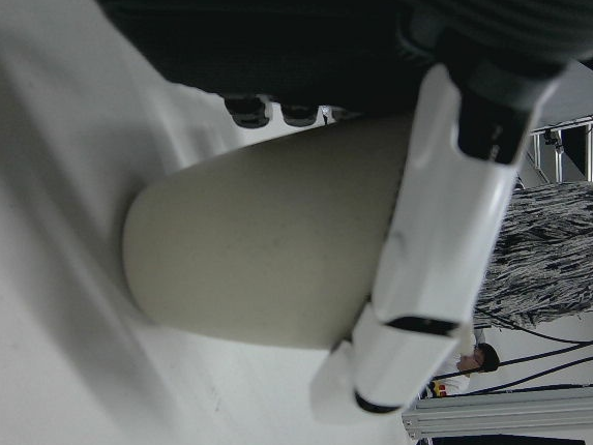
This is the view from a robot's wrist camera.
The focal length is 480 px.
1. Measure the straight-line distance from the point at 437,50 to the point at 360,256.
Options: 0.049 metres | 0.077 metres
0.049 metres
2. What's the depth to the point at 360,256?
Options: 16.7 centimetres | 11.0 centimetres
11.0 centimetres
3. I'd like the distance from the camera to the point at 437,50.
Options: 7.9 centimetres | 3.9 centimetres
7.9 centimetres
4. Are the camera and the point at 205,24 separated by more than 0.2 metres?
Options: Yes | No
No
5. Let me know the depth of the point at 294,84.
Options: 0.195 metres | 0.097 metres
0.097 metres
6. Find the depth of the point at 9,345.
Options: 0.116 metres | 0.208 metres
0.116 metres
